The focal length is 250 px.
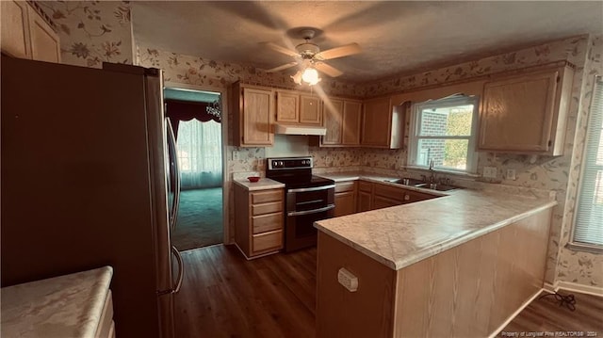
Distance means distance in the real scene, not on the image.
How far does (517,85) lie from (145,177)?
10.2ft

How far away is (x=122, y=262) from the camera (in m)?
1.20

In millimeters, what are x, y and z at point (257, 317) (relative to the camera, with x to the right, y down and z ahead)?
(-360, 1224, 2084)

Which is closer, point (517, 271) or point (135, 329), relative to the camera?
point (135, 329)

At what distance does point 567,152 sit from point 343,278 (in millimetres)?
2540

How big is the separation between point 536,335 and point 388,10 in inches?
106

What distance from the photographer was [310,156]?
4.05 meters

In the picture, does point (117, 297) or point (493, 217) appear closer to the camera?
point (117, 297)

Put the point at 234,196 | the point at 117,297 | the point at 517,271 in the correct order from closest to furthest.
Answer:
the point at 117,297, the point at 517,271, the point at 234,196

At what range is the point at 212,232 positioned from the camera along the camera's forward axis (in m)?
3.98

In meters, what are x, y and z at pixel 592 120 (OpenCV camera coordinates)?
(2.66, -0.45, 2.32)

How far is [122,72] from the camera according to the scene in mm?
1141

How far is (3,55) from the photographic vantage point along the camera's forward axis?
1.04 metres

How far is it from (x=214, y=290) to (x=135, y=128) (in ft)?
6.12

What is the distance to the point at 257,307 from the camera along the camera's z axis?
2207 millimetres

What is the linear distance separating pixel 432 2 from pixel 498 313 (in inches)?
91.5

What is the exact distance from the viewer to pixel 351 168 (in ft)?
15.0

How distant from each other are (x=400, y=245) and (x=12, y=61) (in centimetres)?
180

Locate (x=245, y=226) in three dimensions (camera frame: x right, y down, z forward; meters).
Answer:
(-0.69, 0.71, 3.12)

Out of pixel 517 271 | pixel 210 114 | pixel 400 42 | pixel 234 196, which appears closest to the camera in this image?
pixel 517 271

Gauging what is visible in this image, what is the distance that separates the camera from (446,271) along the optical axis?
4.58 feet

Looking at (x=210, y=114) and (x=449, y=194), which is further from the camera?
(x=210, y=114)

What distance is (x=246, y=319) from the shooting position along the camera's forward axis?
2064mm
